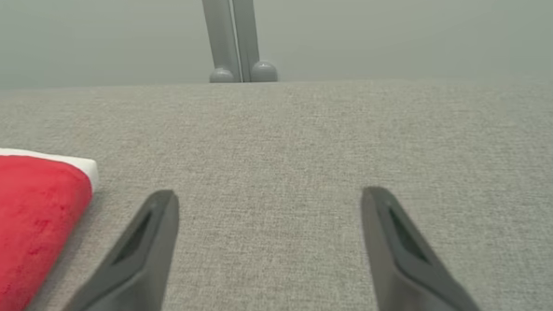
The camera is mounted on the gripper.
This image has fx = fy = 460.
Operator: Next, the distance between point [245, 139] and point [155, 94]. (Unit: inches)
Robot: Approximately 5 in.
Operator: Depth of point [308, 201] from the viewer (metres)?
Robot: Approximately 0.24 m.
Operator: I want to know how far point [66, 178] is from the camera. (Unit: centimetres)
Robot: Approximately 23 cm.
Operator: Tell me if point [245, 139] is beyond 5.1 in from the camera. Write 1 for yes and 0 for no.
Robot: 1
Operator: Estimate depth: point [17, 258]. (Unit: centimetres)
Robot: Approximately 19 cm.
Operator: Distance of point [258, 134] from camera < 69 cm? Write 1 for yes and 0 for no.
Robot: 1
